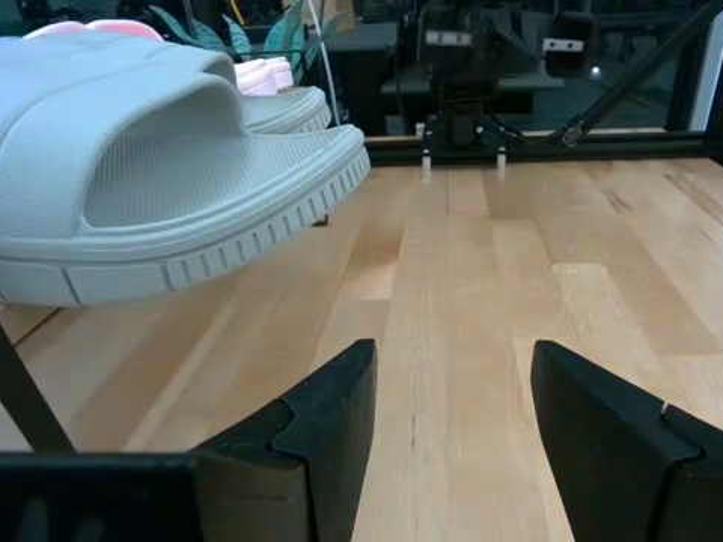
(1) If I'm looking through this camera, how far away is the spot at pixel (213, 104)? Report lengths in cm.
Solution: 19 cm.
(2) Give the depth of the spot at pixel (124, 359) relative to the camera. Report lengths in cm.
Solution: 38 cm.
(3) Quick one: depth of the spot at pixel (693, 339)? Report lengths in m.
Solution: 0.32 m.
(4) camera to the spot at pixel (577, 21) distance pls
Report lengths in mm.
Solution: 497 mm.
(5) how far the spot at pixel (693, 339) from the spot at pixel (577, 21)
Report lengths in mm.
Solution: 360 mm.
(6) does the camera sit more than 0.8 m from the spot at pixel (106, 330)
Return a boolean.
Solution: False
